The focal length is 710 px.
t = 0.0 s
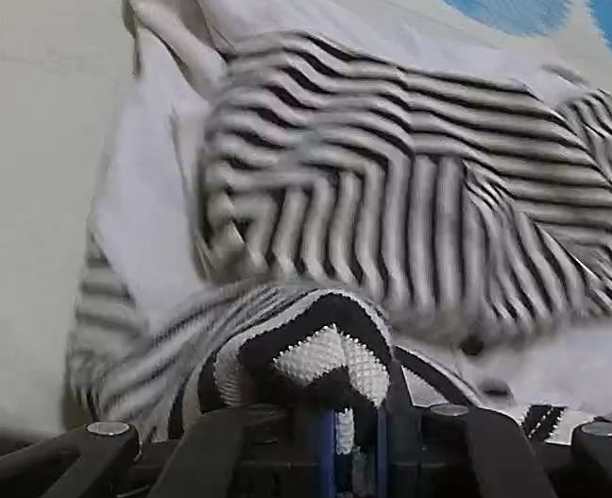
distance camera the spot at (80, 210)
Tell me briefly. That's 34.9 cm.
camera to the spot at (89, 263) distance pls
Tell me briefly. The spot at (89, 263) sits about 34.0 cm away.
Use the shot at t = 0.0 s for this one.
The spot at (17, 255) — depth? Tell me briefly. I'd say 32.5 cm.
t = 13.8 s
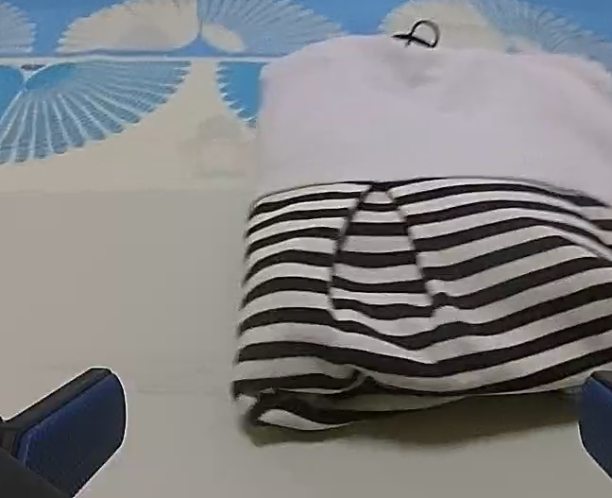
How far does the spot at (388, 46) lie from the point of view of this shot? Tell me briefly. Approximately 44.3 cm.
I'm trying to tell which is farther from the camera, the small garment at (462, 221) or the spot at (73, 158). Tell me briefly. The spot at (73, 158) is further away.
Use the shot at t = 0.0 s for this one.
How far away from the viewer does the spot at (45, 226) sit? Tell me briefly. Roughly 33.7 cm.
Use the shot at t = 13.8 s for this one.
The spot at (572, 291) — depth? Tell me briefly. Around 31.3 cm.
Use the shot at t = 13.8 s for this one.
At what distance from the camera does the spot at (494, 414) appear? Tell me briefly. 33.3 cm from the camera.
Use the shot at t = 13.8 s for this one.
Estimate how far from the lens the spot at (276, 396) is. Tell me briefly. It's 30.9 cm away.
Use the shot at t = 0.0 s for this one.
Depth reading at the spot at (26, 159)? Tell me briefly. The camera is 34.5 cm from the spot at (26, 159).
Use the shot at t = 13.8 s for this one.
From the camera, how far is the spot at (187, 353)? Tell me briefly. That's 35.8 cm.
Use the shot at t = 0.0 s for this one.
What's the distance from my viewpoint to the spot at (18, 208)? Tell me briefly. Roughly 33.4 cm.
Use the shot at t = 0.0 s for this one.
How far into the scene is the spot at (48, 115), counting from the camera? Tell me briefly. I'd say 36.0 cm.
